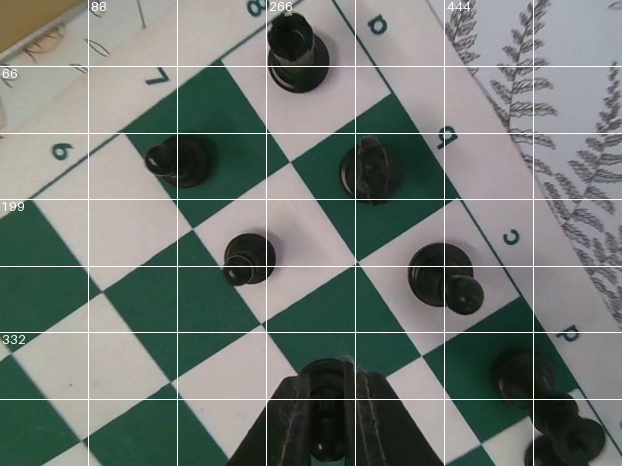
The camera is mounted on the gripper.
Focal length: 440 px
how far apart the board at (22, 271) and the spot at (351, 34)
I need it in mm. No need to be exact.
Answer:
roughly 128 mm
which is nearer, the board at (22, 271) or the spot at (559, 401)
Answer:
the spot at (559, 401)
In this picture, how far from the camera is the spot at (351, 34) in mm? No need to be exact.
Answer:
roughly 130 mm
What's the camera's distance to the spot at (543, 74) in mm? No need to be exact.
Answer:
roughly 128 mm
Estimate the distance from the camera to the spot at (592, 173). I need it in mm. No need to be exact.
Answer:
roughly 131 mm
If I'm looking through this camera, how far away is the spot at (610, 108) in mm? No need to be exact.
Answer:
roughly 128 mm
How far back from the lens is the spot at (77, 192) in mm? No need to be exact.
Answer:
roughly 141 mm
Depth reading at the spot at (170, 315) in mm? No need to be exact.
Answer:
roughly 144 mm
